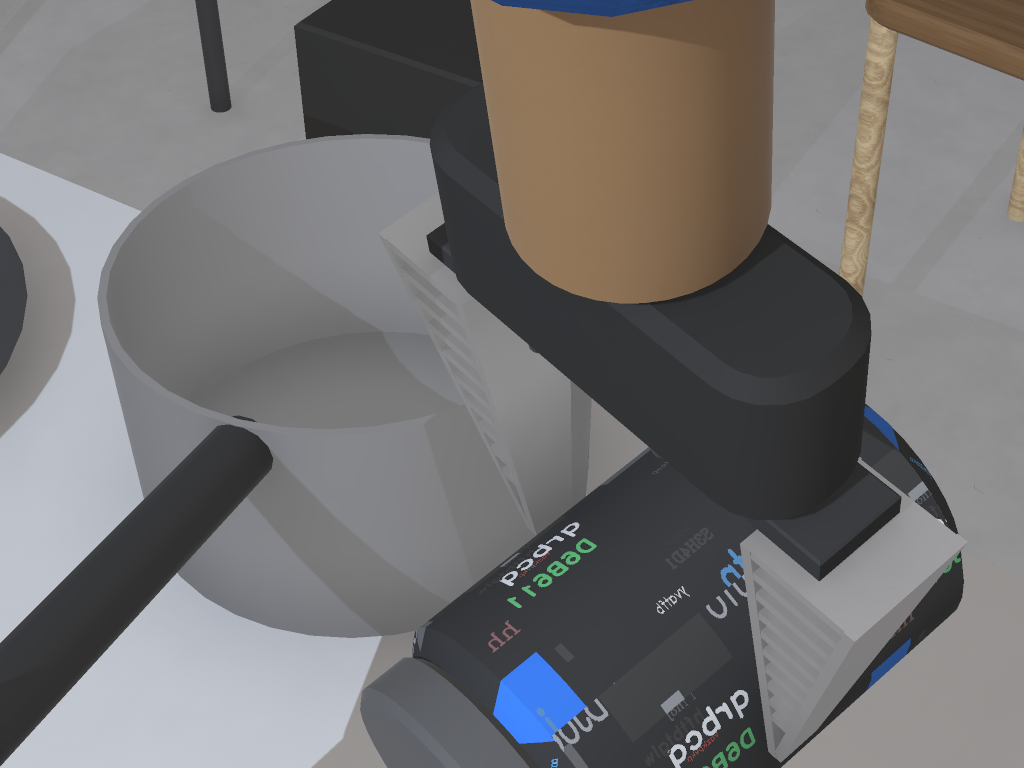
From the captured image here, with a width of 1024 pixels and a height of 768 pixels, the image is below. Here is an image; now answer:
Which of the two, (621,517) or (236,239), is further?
(236,239)

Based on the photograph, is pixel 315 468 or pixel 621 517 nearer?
pixel 621 517

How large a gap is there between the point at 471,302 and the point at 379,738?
0.116 meters

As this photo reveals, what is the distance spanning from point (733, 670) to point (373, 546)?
0.724ft

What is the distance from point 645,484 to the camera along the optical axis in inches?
16.26

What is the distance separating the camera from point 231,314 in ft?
2.319

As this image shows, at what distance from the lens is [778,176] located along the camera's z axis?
2300 mm

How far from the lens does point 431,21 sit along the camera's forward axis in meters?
1.713

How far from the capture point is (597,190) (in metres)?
0.272

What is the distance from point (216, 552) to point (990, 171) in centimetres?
186.0

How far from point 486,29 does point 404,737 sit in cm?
18.4

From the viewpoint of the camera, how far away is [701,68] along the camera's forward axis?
25.5 centimetres

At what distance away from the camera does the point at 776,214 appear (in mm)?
2237

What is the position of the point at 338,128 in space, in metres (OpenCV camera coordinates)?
(-0.168, -0.248, 1.764)

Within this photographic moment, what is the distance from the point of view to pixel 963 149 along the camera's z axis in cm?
233.9

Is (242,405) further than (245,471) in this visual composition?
Yes

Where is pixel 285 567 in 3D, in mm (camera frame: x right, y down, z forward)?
(-75, 61, 599)
